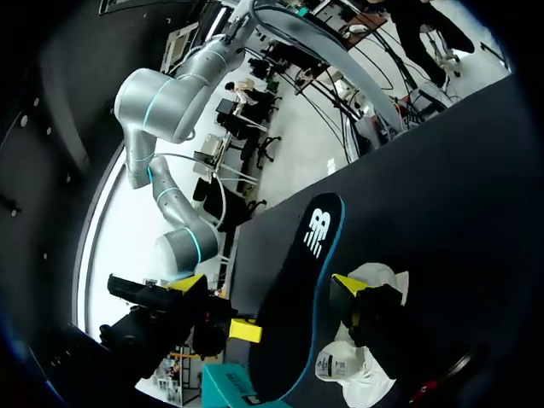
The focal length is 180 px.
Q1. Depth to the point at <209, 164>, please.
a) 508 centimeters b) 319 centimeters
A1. b

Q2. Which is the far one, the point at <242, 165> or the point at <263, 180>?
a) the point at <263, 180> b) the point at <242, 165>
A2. b

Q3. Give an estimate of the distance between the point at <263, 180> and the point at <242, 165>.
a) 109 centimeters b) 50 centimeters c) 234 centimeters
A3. a

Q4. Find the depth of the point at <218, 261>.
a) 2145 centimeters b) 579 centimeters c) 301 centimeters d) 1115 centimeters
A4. c

